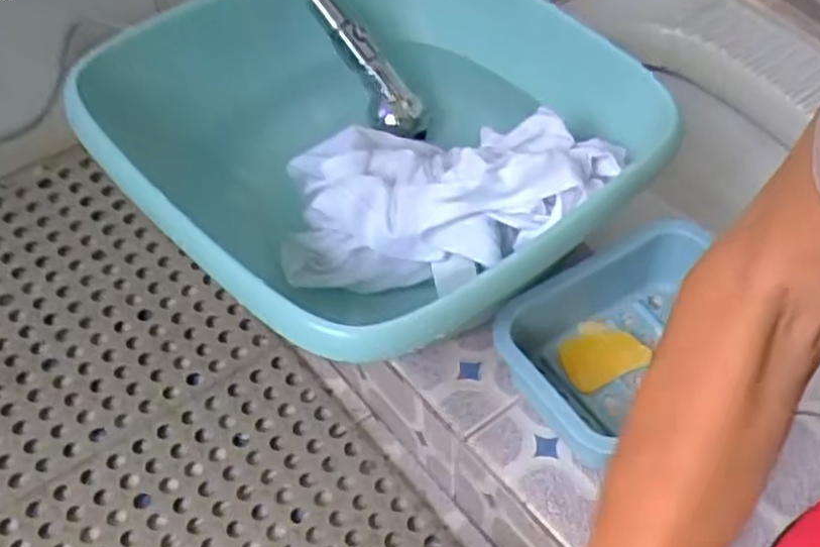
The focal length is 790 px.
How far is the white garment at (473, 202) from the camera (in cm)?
52.0
